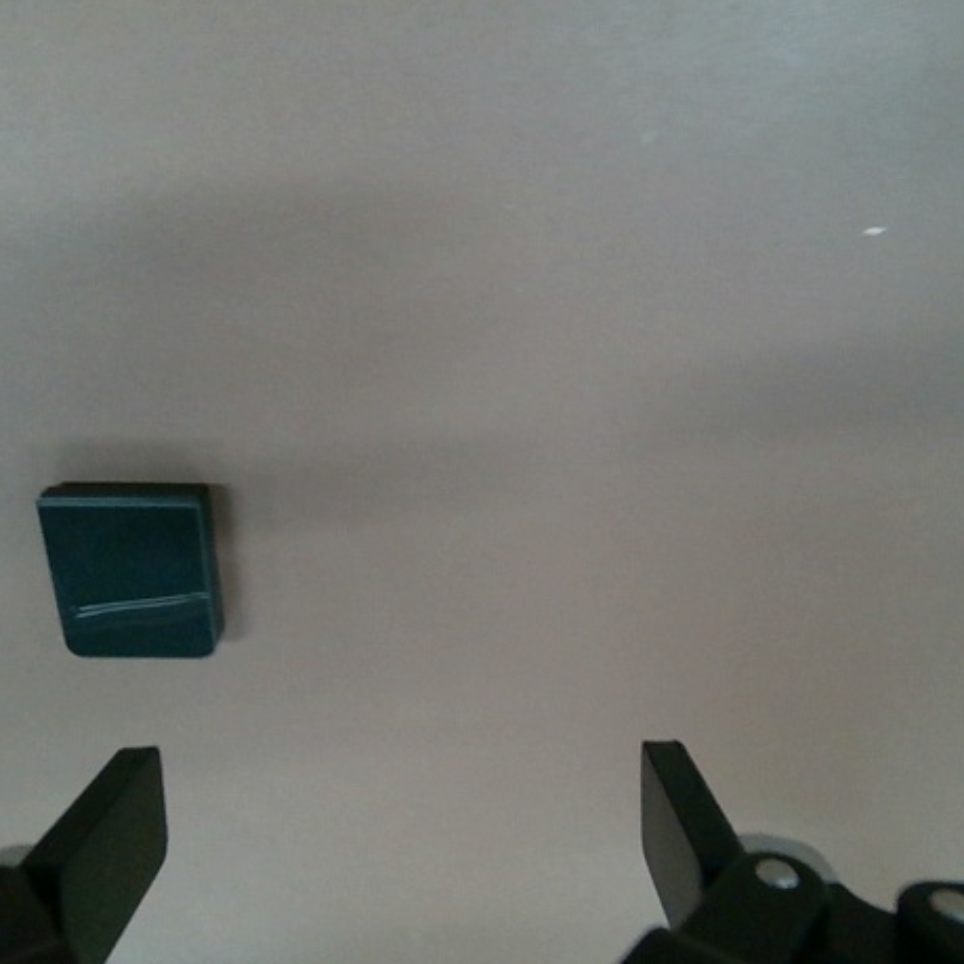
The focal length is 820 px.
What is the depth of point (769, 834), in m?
0.437
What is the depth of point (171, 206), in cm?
31.7
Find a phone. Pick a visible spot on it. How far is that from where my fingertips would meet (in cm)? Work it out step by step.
Where the fingertips would meet: at (402, 759), depth ≈ 16.4 cm
Phone: at (133, 570), depth ≈ 35.8 cm
Ahead = object depth - fingertip depth = 35.8 - 16.4 = 19.4 cm
Right of the fingertips ≈ -13.2 cm
Down from the fingertips ≈ -1.2 cm
Straight-line distance = sqrt(ahead^2 + right^2 + down^2) = sqrt(19.4^2 + (-13.2)^2 + (-1.2)^2) = 23.5 cm
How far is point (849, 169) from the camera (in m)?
0.313
